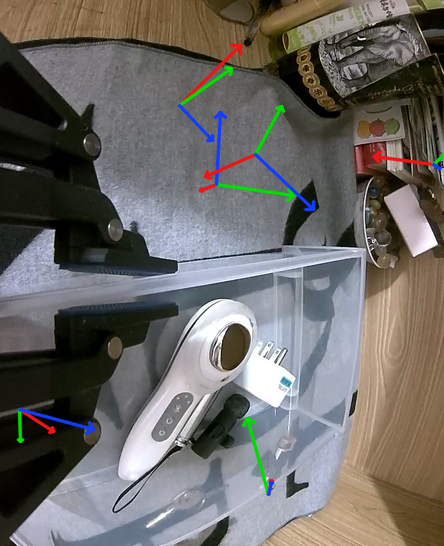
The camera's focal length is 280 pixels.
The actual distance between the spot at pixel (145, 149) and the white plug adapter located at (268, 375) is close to 7.0 inches.
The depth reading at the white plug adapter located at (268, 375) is 7.6 inches.
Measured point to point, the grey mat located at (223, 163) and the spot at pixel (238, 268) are 4.2 inches apart.
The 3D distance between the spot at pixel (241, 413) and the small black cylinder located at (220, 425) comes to 0.8 inches.
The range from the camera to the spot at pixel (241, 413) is 7.7 inches.
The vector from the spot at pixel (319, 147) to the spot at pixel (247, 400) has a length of 9.4 inches.
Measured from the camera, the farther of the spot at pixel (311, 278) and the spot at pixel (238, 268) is the spot at pixel (311, 278).
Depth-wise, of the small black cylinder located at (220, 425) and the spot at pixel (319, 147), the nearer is the small black cylinder located at (220, 425).
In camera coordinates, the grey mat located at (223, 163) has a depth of 7.5 inches.
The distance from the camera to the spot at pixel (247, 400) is 8.0 inches.
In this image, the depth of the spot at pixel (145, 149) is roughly 6.2 inches.
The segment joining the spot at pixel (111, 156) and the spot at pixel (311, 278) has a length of 6.5 inches.
